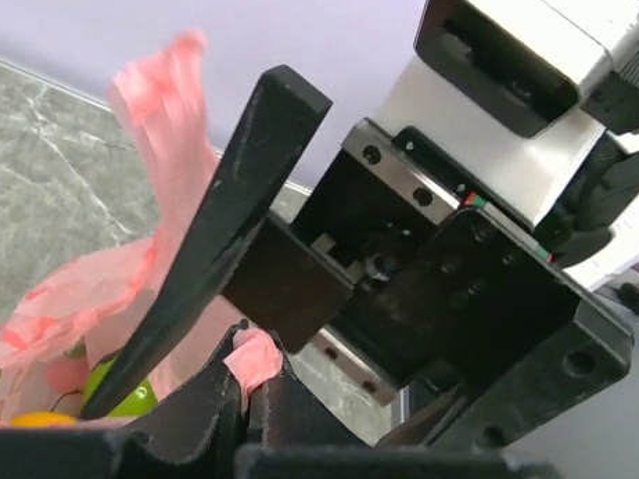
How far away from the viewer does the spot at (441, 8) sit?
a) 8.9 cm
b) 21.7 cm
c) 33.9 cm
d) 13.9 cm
d) 13.9 cm
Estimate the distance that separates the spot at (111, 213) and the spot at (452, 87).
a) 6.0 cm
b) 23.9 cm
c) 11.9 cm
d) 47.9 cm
d) 47.9 cm
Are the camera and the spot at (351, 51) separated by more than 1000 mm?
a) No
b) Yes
a) No
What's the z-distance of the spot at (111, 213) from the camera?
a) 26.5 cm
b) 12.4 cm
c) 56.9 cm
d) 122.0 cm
c) 56.9 cm
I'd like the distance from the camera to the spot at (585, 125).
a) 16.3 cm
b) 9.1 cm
a) 16.3 cm
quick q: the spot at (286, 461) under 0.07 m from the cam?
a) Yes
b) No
a) Yes
